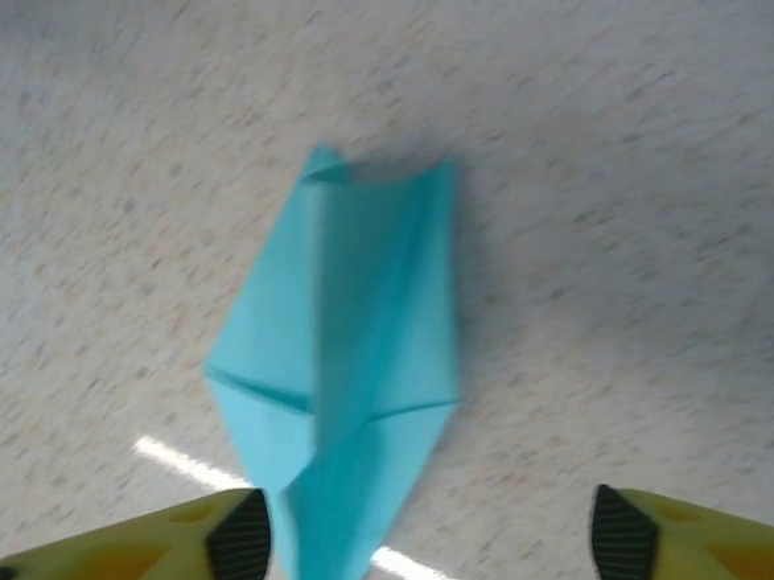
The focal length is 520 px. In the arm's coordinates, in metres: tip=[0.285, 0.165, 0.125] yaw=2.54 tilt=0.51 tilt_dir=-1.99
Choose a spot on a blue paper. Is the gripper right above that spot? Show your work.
Blue paper: pixel (333, 363)
Going straight down, the gripper lands at: (460, 419)
Gap right in the picture ≈ -0.044 m
Gap up in the picture ≈ 0.025 m
Picture right, in the arm's axes = (cos(yaw), sin(yaw)) = (cos(2.54), sin(2.54)) = (-0.824, 0.566)
Picture up, in the arm's axes = (-sin(yaw), cos(yaw)) = (-0.566, -0.824)
Move = gap right × picture right + gap up × picture up = -0.044 × (-0.824, 0.566) + 0.025 × (-0.566, -0.824) = (0.022, -0.046) m
Goal = tip + move = (0.285, 0.165) + (0.022, -0.046) = (0.307, 0.119) m
Distance to move = √(0.022² + (-0.046)²) = 0.051 m
Lined up (within 0.02 m)? 0.051 ≥ 0.02, so no
